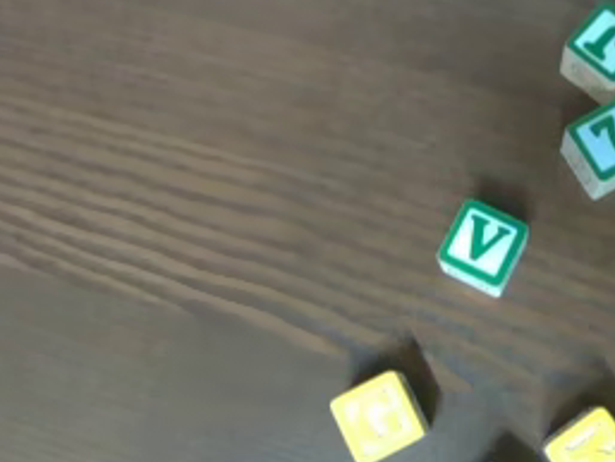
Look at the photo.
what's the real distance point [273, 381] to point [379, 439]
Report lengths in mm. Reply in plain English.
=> About 65 millimetres apart.
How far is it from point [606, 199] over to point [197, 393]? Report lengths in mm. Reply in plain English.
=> Looks like 208 millimetres.
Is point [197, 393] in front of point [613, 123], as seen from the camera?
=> no
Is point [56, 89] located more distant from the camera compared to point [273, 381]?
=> yes
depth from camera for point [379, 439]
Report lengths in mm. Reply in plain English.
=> The camera is 318 millimetres from point [379, 439].
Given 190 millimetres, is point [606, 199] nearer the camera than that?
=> no
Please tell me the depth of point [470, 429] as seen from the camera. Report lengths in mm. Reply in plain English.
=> Its depth is about 338 millimetres.
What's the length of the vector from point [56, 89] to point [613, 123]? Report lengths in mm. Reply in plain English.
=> About 274 millimetres.
